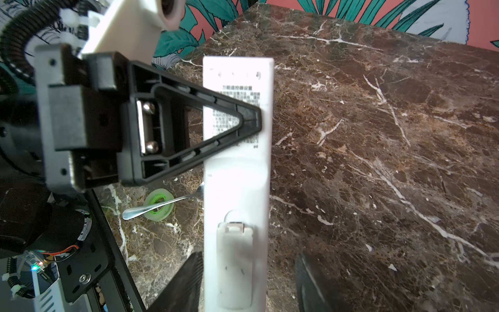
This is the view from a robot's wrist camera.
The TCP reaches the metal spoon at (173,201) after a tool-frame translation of 123 millimetres left, 103 millimetres down and 177 millimetres forward.
